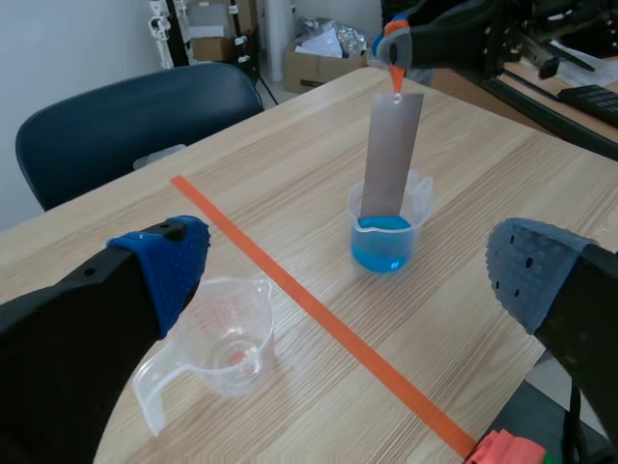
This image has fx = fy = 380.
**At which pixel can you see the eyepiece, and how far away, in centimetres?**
eyepiece not found

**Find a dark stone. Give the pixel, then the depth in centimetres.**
not in the image

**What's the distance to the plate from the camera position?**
37.0 centimeters

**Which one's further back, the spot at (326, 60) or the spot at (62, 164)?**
the spot at (326, 60)

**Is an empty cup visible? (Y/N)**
Y

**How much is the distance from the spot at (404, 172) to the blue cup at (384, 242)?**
7.6 centimeters

